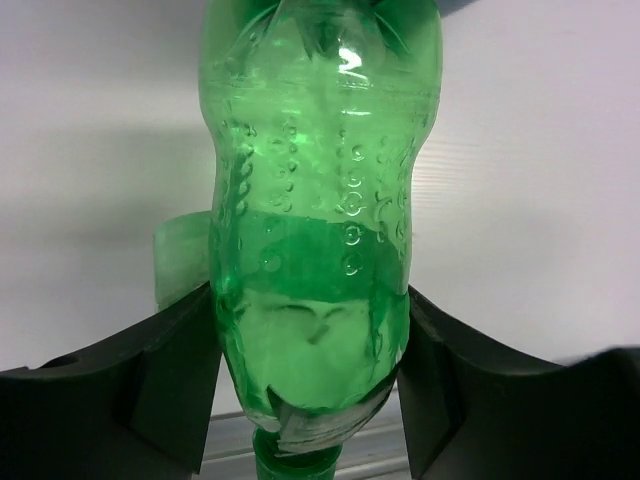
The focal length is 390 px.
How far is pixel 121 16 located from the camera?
228 mm

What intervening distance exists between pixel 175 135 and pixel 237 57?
0.572 feet

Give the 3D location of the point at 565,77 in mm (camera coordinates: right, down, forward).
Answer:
(205, -142, 326)

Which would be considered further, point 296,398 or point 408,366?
point 408,366

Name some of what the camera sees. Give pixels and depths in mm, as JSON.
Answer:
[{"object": "green plastic bottle", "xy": [315, 230], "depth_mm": 91}]

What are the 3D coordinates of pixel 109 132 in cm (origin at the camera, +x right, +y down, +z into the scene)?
(-12.7, -6.7, 23.1)

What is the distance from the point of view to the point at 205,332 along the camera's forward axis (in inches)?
4.68

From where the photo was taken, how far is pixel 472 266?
0.314m

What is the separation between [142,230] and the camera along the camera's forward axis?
24.1cm

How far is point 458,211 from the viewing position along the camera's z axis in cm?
30.6

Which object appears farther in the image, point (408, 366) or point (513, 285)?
point (513, 285)

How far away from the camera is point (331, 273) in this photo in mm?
91

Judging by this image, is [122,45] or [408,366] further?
[122,45]

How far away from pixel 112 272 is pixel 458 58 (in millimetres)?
288

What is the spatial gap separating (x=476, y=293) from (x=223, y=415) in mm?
215

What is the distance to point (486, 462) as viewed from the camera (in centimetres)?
6.6

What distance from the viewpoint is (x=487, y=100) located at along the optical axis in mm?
306

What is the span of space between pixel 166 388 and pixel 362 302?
0.163 feet
